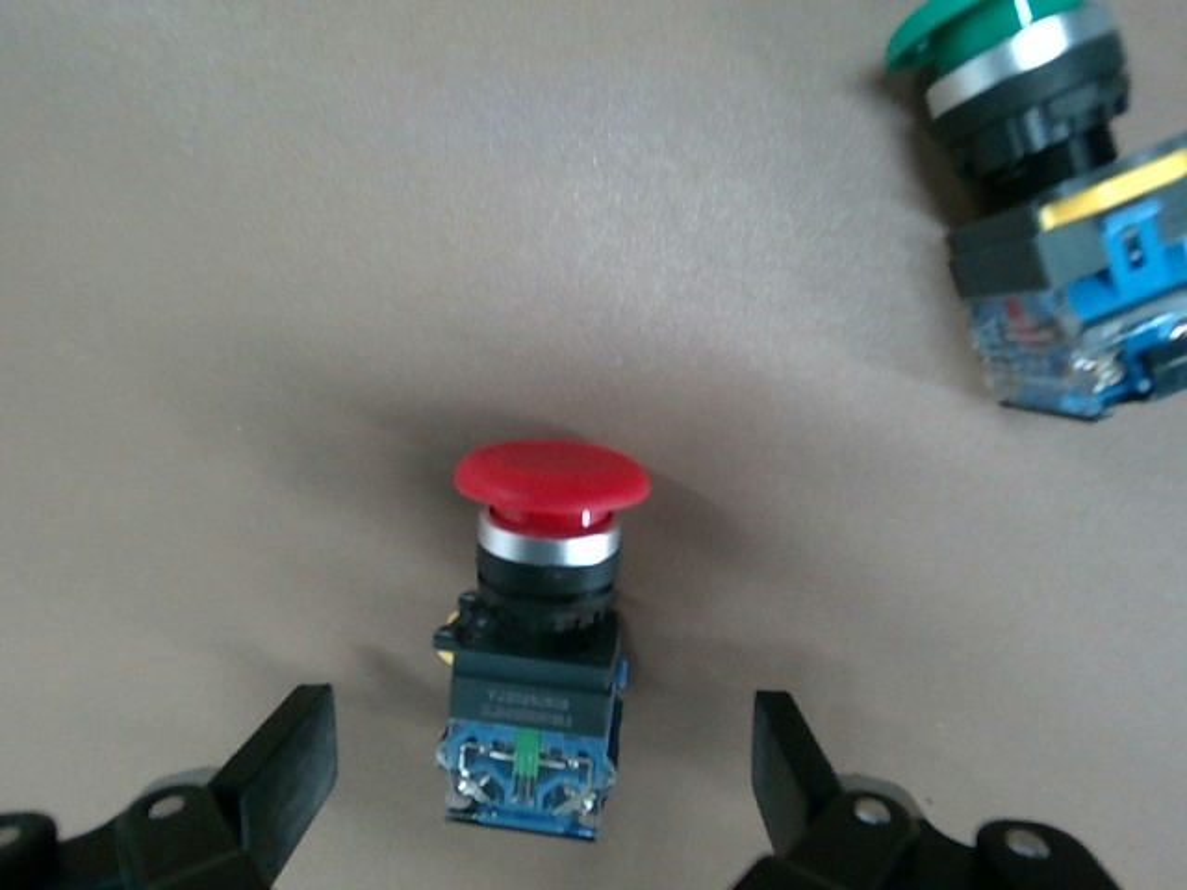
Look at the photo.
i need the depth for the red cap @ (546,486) About 136 mm
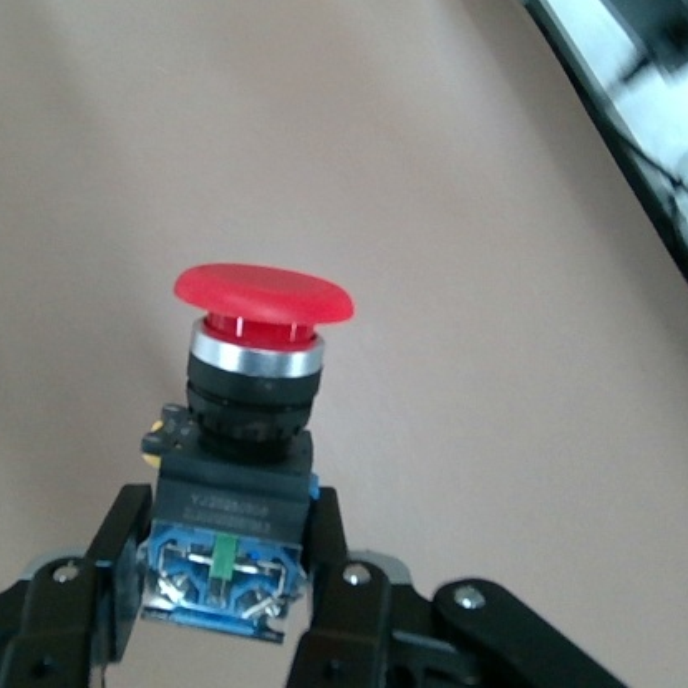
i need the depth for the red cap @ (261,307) About 130 mm
